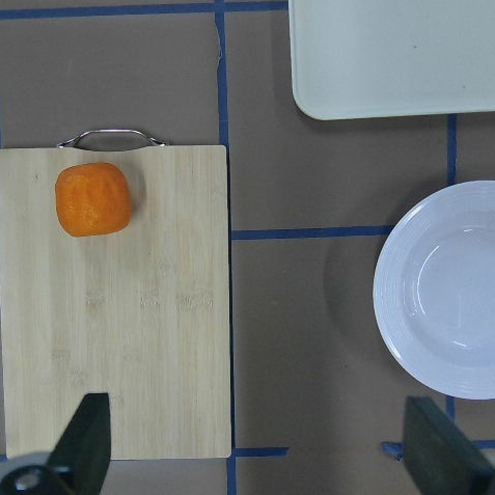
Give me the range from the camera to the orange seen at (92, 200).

approx. 43.1 cm

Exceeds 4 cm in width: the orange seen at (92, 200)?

yes

